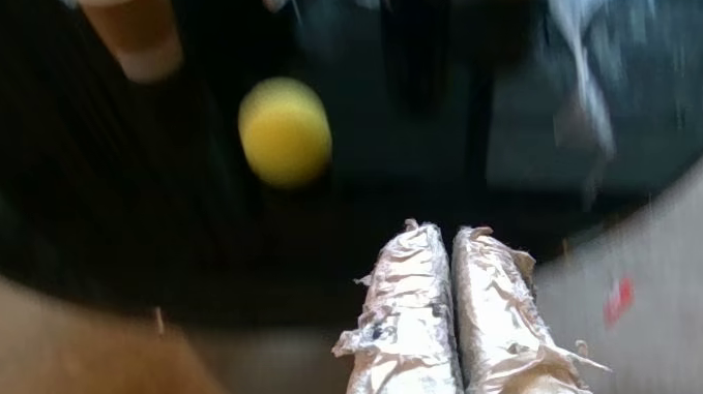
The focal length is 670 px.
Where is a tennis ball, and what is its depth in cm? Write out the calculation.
Pixel: (284, 132)
Endpoints: (241, 144), (328, 122)
Apparent size = sqrt((328 - 241)**2 + (144 - 122)**2) = 90 px
Real size ~ 6.7 cm
Distance = focal length * real size / apparent size = 670 * 6.7 / 90 = 49.9 cm
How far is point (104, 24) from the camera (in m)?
0.555
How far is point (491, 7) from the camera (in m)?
0.618
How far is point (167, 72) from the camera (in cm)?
60.3
